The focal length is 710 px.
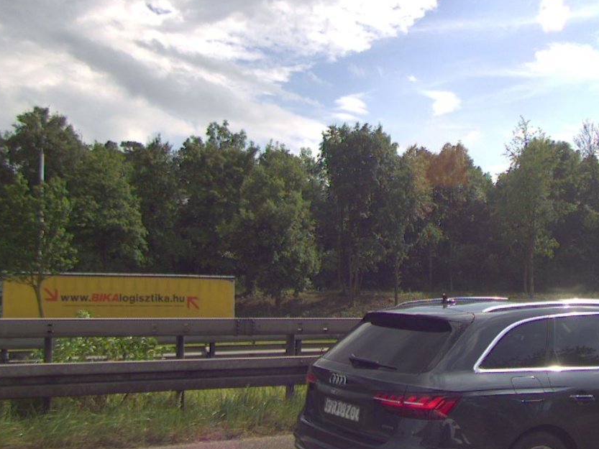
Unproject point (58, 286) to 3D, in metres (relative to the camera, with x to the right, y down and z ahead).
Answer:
(-14.43, 3.65, 43.75)

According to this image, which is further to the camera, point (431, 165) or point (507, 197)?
point (431, 165)

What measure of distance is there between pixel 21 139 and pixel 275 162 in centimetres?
1940

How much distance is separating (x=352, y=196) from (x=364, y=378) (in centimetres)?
5842

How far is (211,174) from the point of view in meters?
61.4

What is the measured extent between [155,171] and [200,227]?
5.61 meters

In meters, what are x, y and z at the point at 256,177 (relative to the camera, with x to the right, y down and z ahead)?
(-3.27, -3.45, 56.15)

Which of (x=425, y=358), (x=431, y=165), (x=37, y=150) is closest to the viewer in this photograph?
(x=425, y=358)

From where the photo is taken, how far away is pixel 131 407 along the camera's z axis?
7.00 metres

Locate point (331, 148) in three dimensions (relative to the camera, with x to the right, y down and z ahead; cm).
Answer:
(295, -638, 6292)

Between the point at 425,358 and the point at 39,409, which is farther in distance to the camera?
the point at 39,409

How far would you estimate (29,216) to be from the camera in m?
31.8

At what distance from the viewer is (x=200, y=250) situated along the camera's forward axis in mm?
60435

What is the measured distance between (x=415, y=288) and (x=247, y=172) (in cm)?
2096

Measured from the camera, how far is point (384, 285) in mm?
73431

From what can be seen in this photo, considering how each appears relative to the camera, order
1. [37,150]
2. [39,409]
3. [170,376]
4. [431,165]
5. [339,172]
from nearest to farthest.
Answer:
[39,409] → [170,376] → [37,150] → [339,172] → [431,165]

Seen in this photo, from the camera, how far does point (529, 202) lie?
6323 centimetres

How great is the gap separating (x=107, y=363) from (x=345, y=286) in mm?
60676

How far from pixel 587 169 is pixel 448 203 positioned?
14962 mm

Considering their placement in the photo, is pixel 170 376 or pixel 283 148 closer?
pixel 170 376

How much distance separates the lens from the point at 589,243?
76.4 m

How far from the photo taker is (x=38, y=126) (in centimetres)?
5700

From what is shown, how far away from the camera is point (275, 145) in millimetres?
65853
